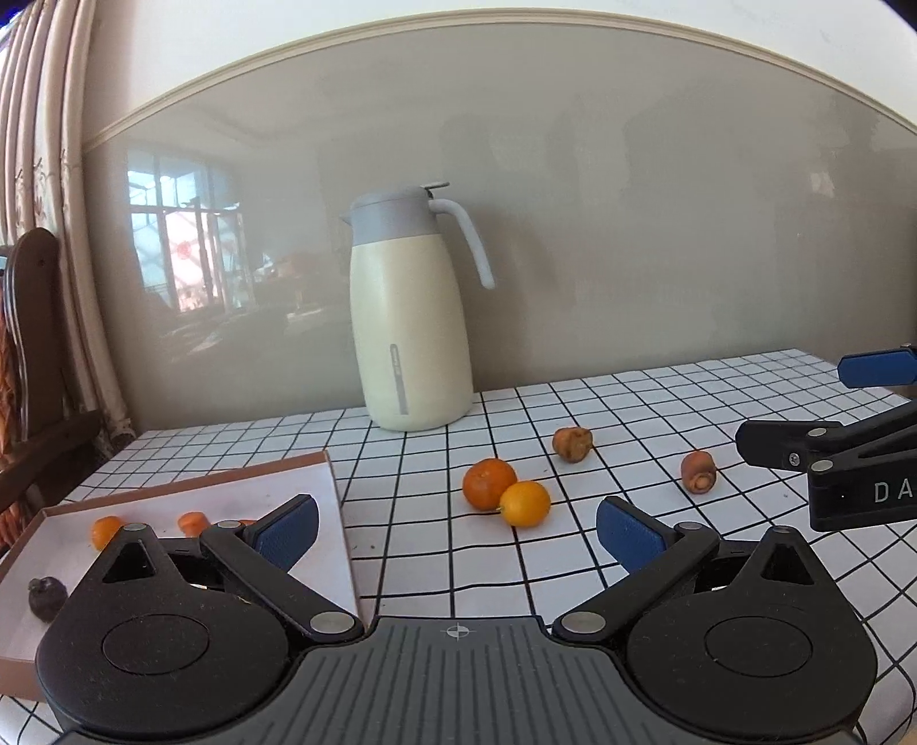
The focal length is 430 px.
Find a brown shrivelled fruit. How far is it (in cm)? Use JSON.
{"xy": [572, 443], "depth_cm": 36.7}
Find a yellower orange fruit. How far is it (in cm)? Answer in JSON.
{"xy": [525, 503], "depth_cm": 29.0}
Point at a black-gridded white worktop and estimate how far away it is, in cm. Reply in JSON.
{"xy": [573, 413], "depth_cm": 48.0}
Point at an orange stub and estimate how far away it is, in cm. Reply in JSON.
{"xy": [192, 520], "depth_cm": 29.5}
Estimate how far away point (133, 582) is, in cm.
5.8
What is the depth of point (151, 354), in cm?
58.8
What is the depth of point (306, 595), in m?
0.07
